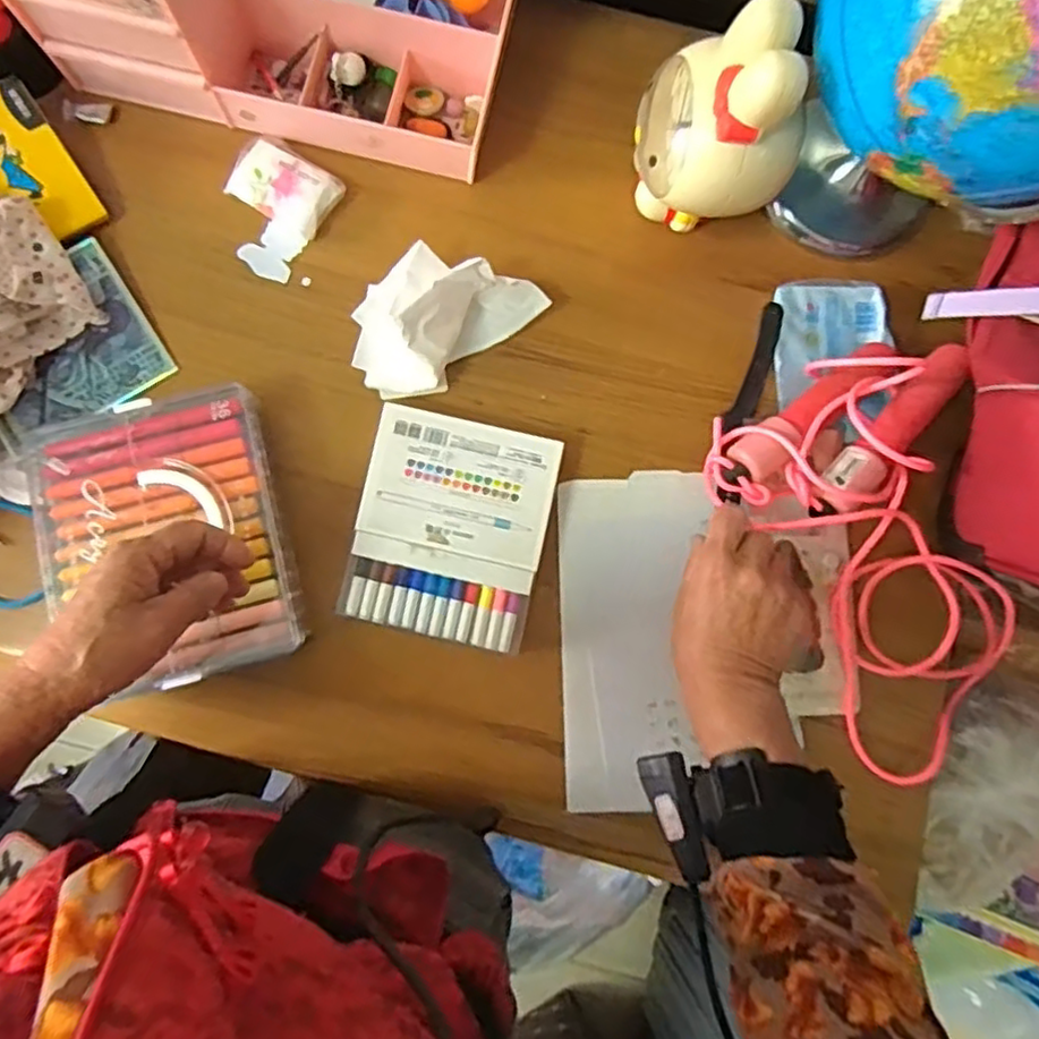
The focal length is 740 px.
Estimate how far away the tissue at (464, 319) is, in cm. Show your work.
Edges: (380, 398), (529, 281)
Actual size ~ 14.7 cm
Size in pixels = sqrt((529 - 380)**2 + (398 - 281)**2) = 189 px
Distance from the camera = focal length * actual size / size in pixels = 740 * 14.7 / 189 = 57.6 cm
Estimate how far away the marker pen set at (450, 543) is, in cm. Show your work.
Edges: (477, 422), (427, 637)
Actual size ~ 16.8 cm
Size in pixels = sqrt((477 - 427)**2 + (637 - 422)**2) = 221 px
Distance from the camera = focal length * actual size / size in pixels = 740 * 16.8 / 221 = 56.3 cm
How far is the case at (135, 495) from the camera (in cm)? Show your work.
Edges: (127, 409), (191, 685)
Actual size ~ 20.4 cm
Size in pixels = sqrt((191 - 127)**2 + (685 - 409)**2) = 283 px
Distance from the camera = focal length * actual size / size in pixels = 740 * 20.4 / 283 = 53.3 cm
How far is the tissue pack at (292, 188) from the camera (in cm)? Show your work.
Edges: (237, 159), (330, 214)
Actual size ~ 9.0 cm
Size in pixels = sqrt((330 - 237)**2 + (214 - 159)**2) = 108 px
Distance from the camera = focal length * actual size / size in pixels = 740 * 9.0 / 108 = 61.7 cm
